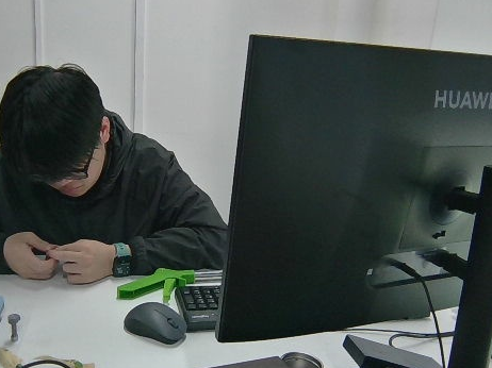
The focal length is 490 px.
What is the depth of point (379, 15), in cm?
189.9
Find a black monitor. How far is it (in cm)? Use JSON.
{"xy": [360, 136], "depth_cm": 49.4}
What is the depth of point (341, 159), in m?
0.495
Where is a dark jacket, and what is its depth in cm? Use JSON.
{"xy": [145, 203], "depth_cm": 109.2}
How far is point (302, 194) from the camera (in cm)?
49.4
